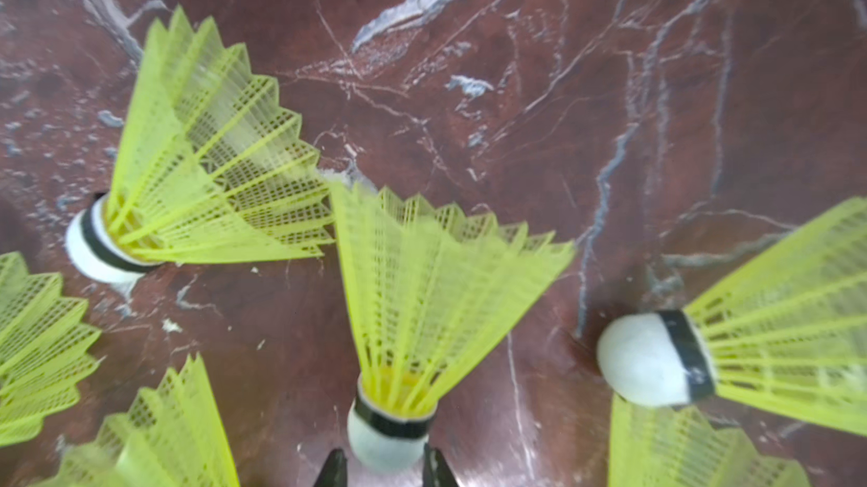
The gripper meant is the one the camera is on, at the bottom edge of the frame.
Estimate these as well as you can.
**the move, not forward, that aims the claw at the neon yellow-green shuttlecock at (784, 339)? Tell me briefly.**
Approximately 10.2 cm right and 3.2 cm up.

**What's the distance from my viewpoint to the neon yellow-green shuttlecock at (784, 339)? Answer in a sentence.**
The neon yellow-green shuttlecock at (784, 339) sits about 9.0 cm away.

